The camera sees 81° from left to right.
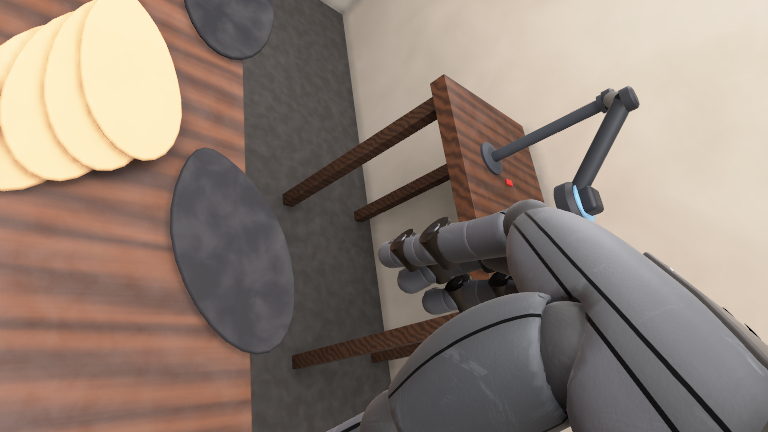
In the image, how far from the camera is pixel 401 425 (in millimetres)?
84

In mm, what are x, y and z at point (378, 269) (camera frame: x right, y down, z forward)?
(-23, 225, 1890)

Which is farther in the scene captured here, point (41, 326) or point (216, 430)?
point (216, 430)

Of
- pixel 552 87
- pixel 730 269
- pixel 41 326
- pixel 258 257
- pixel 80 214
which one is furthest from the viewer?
pixel 552 87

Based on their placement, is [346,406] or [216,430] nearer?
[216,430]

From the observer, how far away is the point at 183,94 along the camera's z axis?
0.605 meters

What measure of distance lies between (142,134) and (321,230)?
4.081ft

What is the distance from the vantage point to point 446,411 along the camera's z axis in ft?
0.258

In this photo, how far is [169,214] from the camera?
533 millimetres

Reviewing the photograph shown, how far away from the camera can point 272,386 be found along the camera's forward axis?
137.7cm

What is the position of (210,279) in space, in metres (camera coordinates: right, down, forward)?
(-0.206, 0.075, 0.533)

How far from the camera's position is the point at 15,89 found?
1.477 ft

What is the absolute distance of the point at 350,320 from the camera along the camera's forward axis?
66.87 inches

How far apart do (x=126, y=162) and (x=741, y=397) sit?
1.839ft

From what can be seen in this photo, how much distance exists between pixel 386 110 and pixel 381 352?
104.9 centimetres

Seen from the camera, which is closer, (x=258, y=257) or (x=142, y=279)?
(x=142, y=279)

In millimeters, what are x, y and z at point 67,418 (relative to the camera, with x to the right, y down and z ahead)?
(-282, 180, 400)

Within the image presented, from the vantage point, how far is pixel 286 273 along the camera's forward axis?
0.615 m

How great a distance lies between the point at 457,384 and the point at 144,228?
20.21 inches

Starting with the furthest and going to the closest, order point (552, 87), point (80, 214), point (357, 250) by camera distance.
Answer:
point (357, 250) > point (552, 87) > point (80, 214)

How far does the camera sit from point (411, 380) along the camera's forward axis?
3.35 inches

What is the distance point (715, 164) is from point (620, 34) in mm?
490

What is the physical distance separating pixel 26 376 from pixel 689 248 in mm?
1322
